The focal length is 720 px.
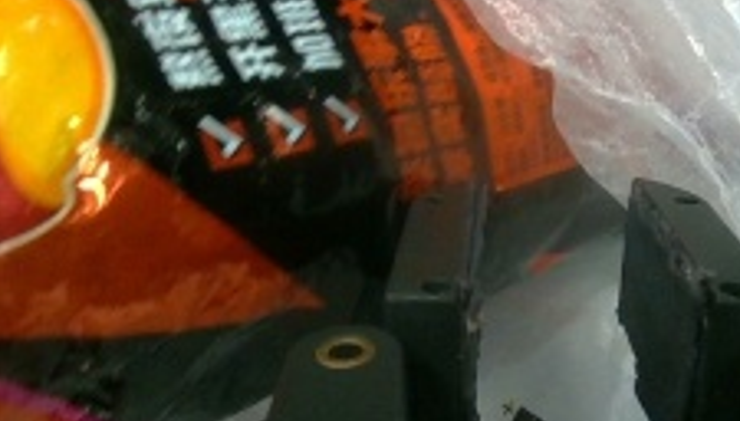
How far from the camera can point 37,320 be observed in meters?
0.081

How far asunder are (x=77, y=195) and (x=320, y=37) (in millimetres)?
36

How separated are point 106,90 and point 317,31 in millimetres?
28

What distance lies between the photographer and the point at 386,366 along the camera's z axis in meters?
0.065

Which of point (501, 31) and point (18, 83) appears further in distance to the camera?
point (501, 31)

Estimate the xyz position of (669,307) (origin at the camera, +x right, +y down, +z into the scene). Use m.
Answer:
(0.035, 0.011, 0.079)

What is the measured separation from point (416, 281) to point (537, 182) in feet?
0.201

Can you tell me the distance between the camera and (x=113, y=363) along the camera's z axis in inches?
3.38

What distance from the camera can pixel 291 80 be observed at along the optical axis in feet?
0.302

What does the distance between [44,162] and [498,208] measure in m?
0.067

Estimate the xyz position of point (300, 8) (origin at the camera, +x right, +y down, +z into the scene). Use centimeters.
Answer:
(-0.9, -2.7, 9.7)

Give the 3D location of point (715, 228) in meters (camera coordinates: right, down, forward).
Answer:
(0.042, 0.002, 0.081)

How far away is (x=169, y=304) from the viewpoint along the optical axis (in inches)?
3.41

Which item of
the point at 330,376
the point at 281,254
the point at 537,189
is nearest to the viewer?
the point at 330,376

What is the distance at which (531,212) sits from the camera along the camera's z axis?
132 mm

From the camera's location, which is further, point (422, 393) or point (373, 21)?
point (373, 21)

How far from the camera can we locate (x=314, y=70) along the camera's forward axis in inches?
3.70

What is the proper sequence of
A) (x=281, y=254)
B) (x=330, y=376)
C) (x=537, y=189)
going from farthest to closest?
(x=537, y=189), (x=281, y=254), (x=330, y=376)

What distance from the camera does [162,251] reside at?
8.5 cm

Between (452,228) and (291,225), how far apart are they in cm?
2.1

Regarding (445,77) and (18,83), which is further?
(445,77)

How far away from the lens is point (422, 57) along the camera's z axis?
0.108 metres

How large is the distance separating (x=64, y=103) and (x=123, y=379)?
0.032 m
